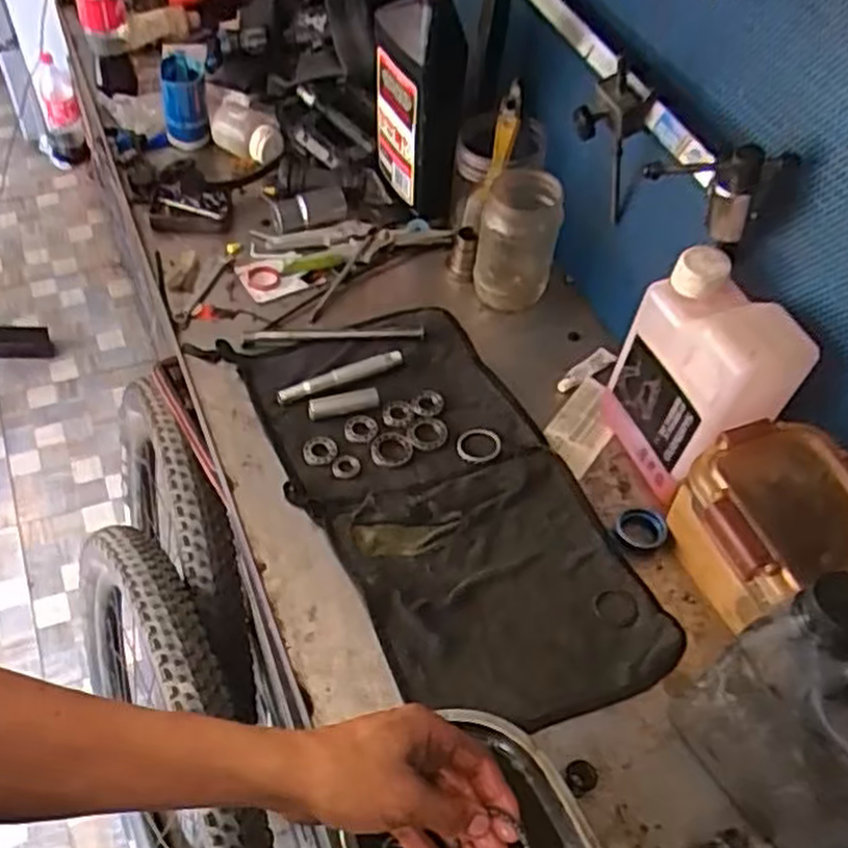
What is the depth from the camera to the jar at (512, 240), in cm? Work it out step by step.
Opposite edges: (533, 168), (500, 312)
Actual size across the line of sight ≈ 14.9 cm
Size in the image = √((533 - 500)² + (312 - 168)²) = 148 px
Focal length ≈ 770 px
Distance = focal length × actual size / size in the image = 770 × 14.9 / 148 = 77.5 cm
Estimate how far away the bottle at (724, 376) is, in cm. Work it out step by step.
Opposite edges: (782, 306), (631, 463)
Actual size across the line of sight ≈ 17.6 cm
Size in the image = √((782 - 631)² + (463 - 306)²) = 218 px
Distance = focal length × actual size / size in the image = 770 × 17.6 / 218 = 62.2 cm
